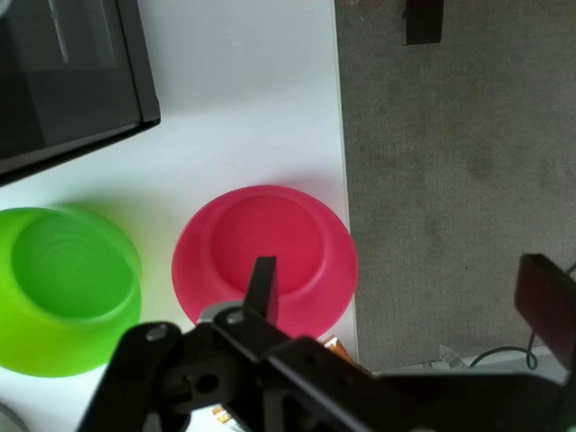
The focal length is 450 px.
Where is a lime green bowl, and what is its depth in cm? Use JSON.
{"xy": [43, 292], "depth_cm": 33.4}
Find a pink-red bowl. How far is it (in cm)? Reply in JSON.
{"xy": [264, 243], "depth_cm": 32.9}
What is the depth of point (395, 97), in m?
1.03
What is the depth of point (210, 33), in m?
0.28
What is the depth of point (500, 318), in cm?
122.8
